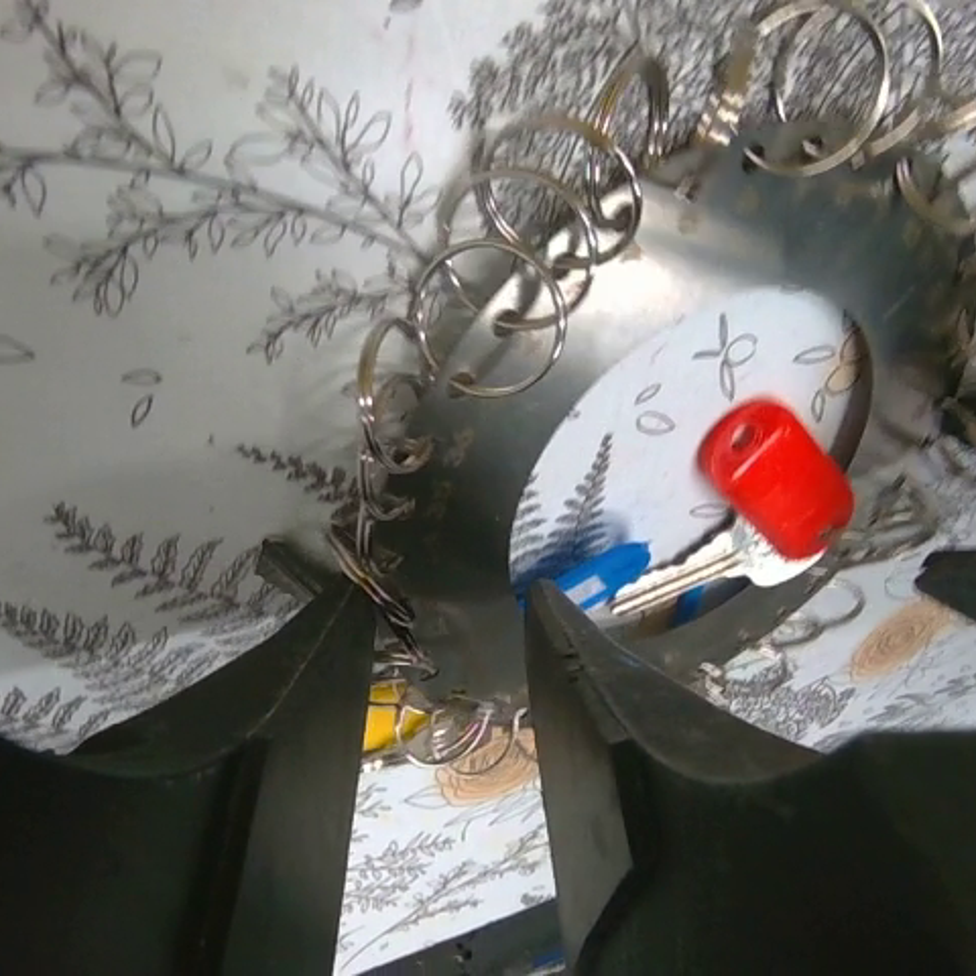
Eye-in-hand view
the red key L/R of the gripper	Right
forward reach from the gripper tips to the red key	3 centimeters
